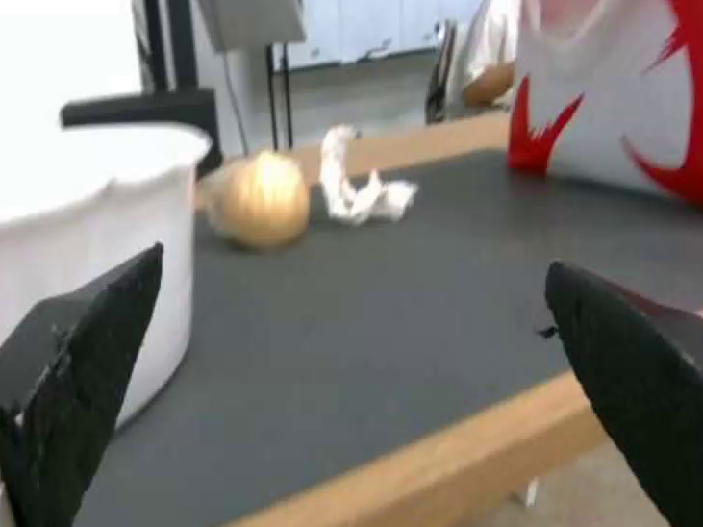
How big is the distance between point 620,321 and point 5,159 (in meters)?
0.37

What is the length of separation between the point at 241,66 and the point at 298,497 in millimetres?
2922

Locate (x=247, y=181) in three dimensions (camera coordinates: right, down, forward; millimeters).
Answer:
(-88, -52, 390)

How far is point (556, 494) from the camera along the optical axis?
50.01 inches

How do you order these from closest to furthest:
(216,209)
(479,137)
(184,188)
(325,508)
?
(325,508), (184,188), (216,209), (479,137)

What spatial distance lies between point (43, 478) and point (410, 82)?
3.54 metres

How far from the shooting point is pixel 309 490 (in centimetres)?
18.4

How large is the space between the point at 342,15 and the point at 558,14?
270.3cm

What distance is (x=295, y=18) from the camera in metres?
1.76

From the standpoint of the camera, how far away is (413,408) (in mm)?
224

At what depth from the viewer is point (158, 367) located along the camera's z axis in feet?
0.73

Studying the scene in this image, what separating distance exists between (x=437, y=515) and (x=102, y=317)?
153 millimetres

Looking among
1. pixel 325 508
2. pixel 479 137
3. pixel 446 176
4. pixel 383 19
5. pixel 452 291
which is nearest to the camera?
pixel 325 508

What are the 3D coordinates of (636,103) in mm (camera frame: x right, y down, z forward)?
(247, -105, 426)

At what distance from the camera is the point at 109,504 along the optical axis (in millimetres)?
178

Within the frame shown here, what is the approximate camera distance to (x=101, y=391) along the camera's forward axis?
89mm

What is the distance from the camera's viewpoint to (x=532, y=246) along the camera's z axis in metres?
0.38

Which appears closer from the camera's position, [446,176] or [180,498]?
[180,498]

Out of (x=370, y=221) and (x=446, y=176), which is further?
(x=446, y=176)

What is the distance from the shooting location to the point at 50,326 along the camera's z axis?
8.2cm

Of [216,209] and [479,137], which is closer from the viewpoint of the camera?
[216,209]

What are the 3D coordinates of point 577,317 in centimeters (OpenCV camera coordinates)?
(5.1, 0.9, 11.0)

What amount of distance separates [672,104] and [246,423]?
395 mm
